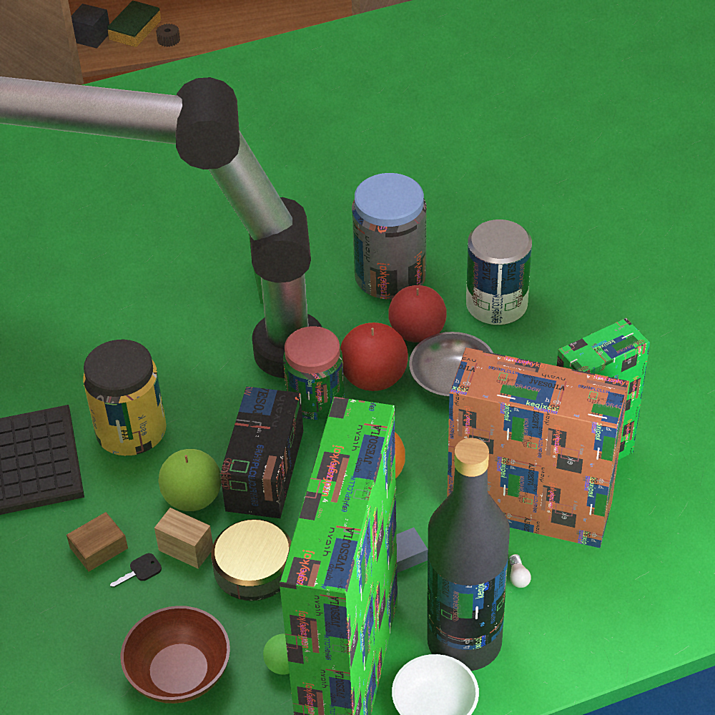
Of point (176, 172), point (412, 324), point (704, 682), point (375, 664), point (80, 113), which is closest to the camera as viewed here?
point (375, 664)

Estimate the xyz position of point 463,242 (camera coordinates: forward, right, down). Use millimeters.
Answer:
(2051, 133, -145)

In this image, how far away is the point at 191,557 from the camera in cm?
171.7

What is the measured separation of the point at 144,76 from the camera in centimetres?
229.4

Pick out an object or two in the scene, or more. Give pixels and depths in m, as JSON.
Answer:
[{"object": "bottle", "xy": [467, 565], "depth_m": 1.500}, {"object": "key", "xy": [141, 569], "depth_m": 1.724}]

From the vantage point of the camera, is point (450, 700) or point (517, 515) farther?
point (517, 515)

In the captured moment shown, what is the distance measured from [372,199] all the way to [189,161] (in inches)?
12.37

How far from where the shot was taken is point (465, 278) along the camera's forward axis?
200.7cm

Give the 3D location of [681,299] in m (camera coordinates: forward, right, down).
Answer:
(1.974, 0.390, -0.070)

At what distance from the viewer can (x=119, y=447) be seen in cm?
181.6

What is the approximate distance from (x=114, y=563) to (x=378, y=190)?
0.533 metres

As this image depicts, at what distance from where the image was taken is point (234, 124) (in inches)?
64.59

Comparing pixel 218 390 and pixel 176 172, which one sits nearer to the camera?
pixel 218 390

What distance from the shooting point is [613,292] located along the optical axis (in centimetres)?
198.5

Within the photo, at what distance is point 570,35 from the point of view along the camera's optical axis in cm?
233.1

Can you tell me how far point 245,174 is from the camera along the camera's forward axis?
1694mm

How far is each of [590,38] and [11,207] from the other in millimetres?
846

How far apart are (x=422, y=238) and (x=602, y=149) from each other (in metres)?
0.361
